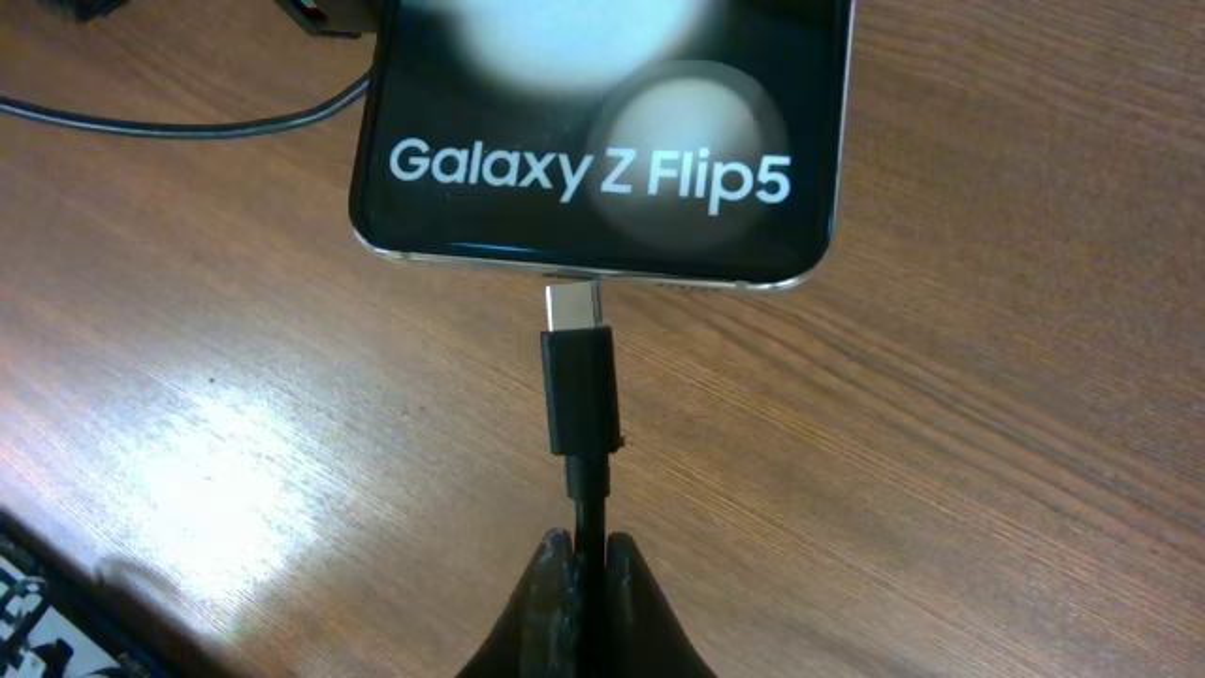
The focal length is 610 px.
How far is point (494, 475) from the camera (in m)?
0.343
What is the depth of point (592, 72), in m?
0.087
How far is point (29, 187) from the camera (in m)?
0.461
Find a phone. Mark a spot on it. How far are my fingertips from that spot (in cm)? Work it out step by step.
Where the fingertips would meet: pixel (595, 562), depth: about 9.5 cm
Phone: pixel (599, 134), depth: about 8.6 cm
Ahead = object depth - fingertip depth = 8.6 - 9.5 = -0.9 cm
Right of the fingertips: about 0.1 cm
Down from the fingertips: about -6.4 cm
Distance = sqrt(ahead^2 + right^2 + down^2) = sqrt((-0.9)^2 + 0.1^2 + (-6.4)^2) = 6.5 cm
